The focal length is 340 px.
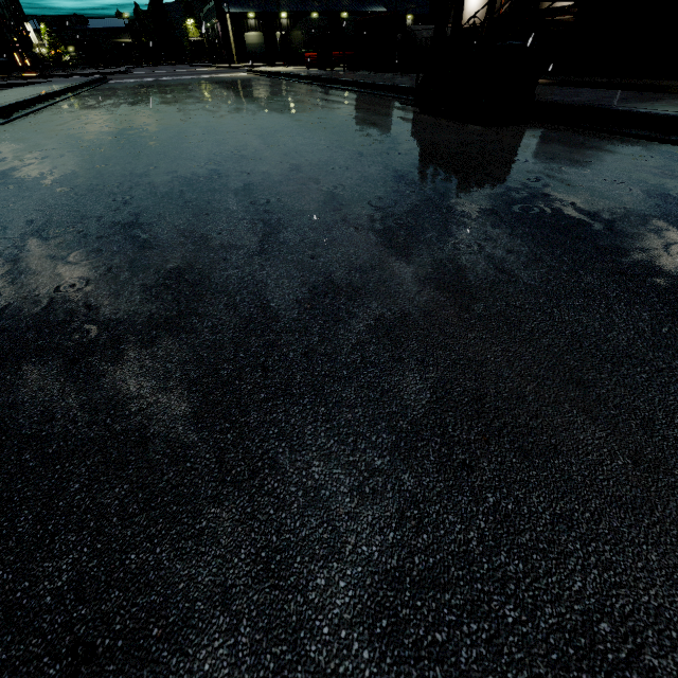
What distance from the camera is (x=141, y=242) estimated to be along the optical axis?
2.80 meters

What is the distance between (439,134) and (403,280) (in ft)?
16.7

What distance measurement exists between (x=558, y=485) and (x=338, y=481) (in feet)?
2.45

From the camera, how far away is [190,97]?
12867mm

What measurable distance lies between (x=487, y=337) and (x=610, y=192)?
9.51 feet

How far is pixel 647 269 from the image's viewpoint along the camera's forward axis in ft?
7.25

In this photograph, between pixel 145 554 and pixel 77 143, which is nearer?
pixel 145 554

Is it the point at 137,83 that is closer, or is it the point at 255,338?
the point at 255,338

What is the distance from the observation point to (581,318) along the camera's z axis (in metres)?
1.84

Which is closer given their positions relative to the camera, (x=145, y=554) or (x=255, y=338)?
(x=145, y=554)

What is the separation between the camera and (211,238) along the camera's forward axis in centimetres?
280

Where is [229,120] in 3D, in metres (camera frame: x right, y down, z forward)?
(-2.59, -5.17, 8.02)

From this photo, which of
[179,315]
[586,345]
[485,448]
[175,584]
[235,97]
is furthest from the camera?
[235,97]

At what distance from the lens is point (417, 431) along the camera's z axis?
1329 millimetres

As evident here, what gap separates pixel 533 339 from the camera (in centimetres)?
172

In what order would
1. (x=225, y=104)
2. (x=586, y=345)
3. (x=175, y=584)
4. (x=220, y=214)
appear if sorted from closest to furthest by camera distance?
(x=175, y=584), (x=586, y=345), (x=220, y=214), (x=225, y=104)

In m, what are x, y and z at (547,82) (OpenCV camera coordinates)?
(7.25, -8.95, 11.80)

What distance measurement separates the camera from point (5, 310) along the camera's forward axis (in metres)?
2.08

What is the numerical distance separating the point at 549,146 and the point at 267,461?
592 centimetres

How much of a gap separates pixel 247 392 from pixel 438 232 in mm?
2061

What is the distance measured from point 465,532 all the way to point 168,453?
3.54ft

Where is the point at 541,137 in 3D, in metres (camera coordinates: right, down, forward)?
(3.26, -3.24, 5.45)

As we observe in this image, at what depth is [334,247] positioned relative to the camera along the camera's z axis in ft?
8.56
